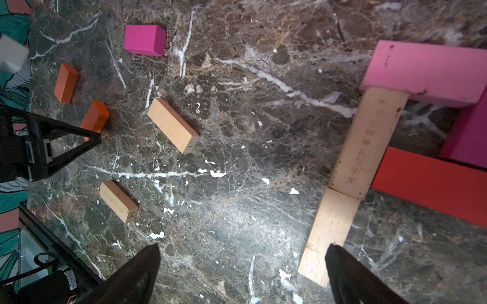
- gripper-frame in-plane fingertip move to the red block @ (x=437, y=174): Right: 4.9 in, up: 1.2 in
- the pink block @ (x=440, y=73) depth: 4.2 in
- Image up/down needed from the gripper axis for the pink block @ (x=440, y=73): Up
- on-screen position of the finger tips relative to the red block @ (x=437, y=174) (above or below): Below
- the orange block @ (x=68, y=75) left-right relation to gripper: Left
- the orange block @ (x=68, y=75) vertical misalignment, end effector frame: Up: 2.9 in
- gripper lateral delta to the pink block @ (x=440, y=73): Right: 4.9 in
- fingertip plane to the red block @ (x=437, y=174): 1.2 in
